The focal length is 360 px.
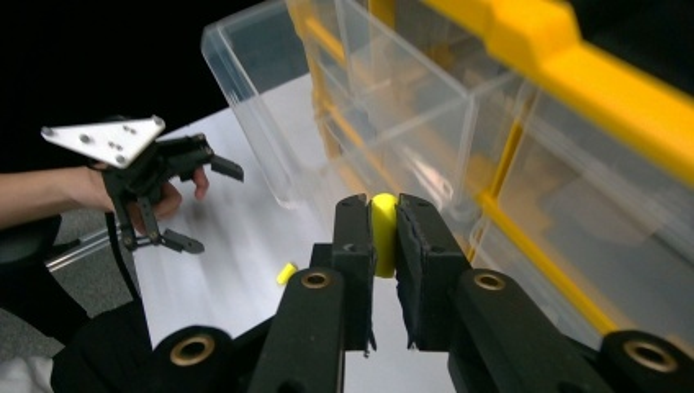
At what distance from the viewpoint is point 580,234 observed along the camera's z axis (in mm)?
142

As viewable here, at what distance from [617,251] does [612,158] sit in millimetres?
42

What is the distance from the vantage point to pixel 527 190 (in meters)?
0.159

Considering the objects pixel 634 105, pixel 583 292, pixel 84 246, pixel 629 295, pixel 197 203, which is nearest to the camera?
pixel 634 105

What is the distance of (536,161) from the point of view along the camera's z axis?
0.480 ft

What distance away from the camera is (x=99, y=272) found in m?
1.223

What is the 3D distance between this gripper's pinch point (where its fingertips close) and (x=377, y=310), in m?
0.295

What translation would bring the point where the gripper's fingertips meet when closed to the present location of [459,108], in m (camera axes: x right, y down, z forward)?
(0.032, -0.039, 0.018)

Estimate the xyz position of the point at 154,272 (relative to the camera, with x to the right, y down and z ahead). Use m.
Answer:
(-0.240, 0.096, 0.444)

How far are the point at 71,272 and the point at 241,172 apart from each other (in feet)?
3.989

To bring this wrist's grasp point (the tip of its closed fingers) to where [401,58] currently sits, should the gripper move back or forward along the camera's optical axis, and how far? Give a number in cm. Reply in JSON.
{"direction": "forward", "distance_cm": 5.2}

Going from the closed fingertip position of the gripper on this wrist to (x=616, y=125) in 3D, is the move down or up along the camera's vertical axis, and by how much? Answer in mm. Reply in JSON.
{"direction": "up", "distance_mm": 26}

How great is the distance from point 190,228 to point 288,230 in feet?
0.453

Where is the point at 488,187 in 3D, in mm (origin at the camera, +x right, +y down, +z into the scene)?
(75, -5, 187)

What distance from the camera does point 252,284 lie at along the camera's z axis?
0.419m

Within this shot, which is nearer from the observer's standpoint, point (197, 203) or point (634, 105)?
point (634, 105)

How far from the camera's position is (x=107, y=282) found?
1195 mm

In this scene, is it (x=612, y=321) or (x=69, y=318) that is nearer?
(x=612, y=321)

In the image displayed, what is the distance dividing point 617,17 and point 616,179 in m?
0.054

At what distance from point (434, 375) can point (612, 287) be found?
24.1cm

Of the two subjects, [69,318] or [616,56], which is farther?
[69,318]

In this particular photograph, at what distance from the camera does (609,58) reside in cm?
10.7

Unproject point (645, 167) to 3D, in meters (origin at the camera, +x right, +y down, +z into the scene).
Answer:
(0.085, -0.008, 0.101)

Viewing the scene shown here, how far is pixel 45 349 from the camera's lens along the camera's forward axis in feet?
3.575

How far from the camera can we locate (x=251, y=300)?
0.408 metres

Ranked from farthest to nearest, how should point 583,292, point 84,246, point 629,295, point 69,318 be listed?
point 84,246 > point 69,318 > point 583,292 > point 629,295

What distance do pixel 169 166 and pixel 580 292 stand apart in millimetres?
389
